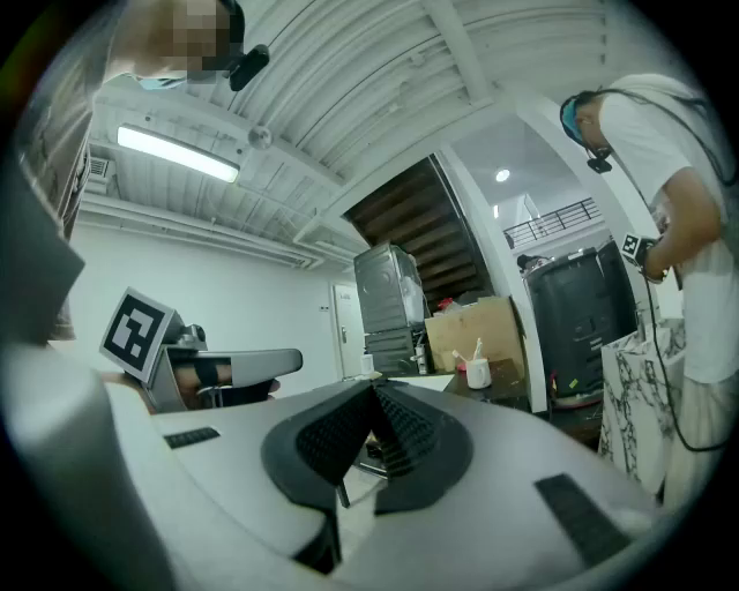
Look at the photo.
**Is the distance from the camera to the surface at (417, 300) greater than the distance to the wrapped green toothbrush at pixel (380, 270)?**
This photo doesn't show any wrapped green toothbrush.

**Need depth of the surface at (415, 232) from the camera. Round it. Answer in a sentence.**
The depth is 2.2 m.

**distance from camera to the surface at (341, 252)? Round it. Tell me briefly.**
Somewhere near 2.9 m.

